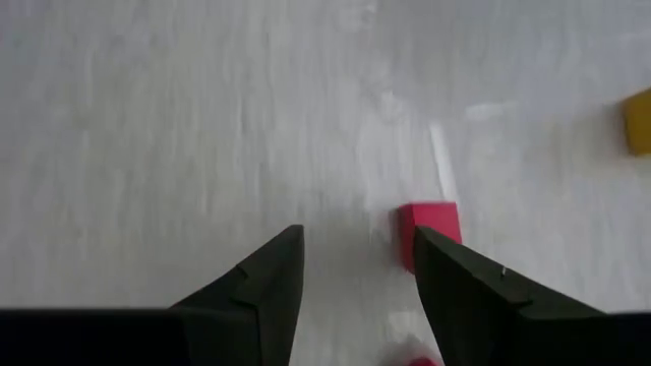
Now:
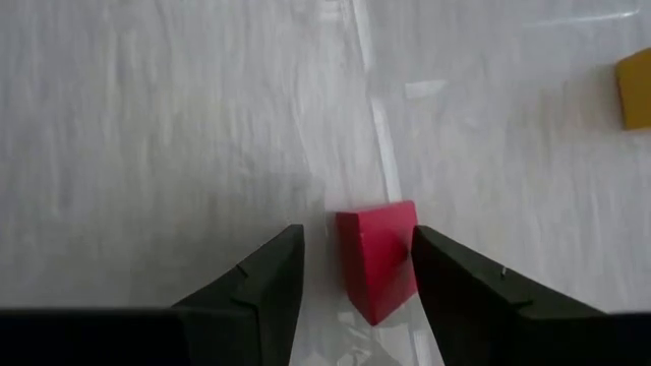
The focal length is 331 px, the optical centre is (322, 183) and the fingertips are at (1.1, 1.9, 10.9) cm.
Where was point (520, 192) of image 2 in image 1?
[536, 204]
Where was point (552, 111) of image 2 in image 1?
[563, 141]
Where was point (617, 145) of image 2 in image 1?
[622, 169]
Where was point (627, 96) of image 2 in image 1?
[628, 129]
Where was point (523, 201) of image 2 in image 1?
[539, 211]
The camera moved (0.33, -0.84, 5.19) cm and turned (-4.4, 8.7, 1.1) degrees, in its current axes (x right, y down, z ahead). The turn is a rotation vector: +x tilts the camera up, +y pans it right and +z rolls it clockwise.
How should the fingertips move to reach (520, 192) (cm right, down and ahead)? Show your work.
Match in image 1: (536, 204)
Lens distortion: small
Without the rotation = (536, 204) rotated by (4.4, -8.7, -1.1) degrees = (470, 175)
Shift in x = 470 - 520 = -50 px
Pixels from centre = 470 - 322 = 148 px
Depth = (focal length * move right - pixels from centre * move ahead) / shift = (331 * 0.33 - 148 * 5.19) / (-50) = (109.23 - 768.12) / (-50) = -658.89 / (-50) = 13.2 cm
Right of the camera = (x - centre x) * depth / focal length = (520 - 322) * 13.2 / 331 = 7.9 cm
Down from the camera = (y - centre y) * depth / focal length = (192 - 183) * 13.2 / 331 = 0.4 cm
Offset = (right, down, depth) - fingertips = (7.9, 0.4, 13.2) - (1.1, 1.9, 10.9) = (6.8, -1.5, 2.3) cm
If I closed now, would that point be between the fingertips? no
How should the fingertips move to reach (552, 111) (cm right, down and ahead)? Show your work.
Match in image 1: (563, 141)
Lens distortion: small
Without the rotation = (563, 141) rotated by (4.4, -8.7, -1.1) degrees = (495, 116)
Shift in x = 495 - 552 = -57 px
Pixels from centre = 495 - 322 = 173 px
Depth = (focal length * move right - pixels from centre * move ahead) / shift = (331 * 0.33 - 173 * 5.19) / (-57) = (109.23 - 897.87) / (-57) = -788.64 / (-57) = 13.8 cm
Right of the camera = (x - centre x) * depth / focal length = (552 - 322) * 13.8 / 331 = 9.6 cm
Down from the camera = (y - centre y) * depth / focal length = (111 - 183) * 13.8 / 331 = -3.0 cm
Offset = (right, down, depth) - fingertips = (9.6, -3.0, 13.8) - (1.1, 1.9, 10.9) = (8.5, -4.9, 2.9) cm
If I closed now, would that point be between the fingertips? no
